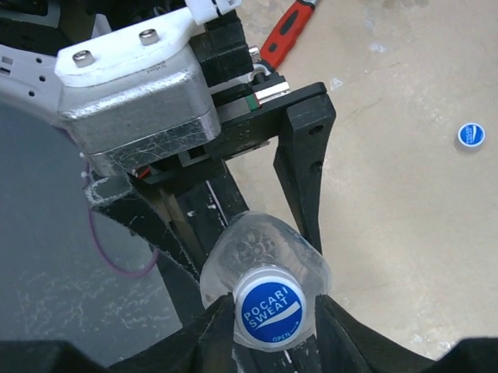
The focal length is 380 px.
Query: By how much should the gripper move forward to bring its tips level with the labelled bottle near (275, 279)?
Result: 10 mm
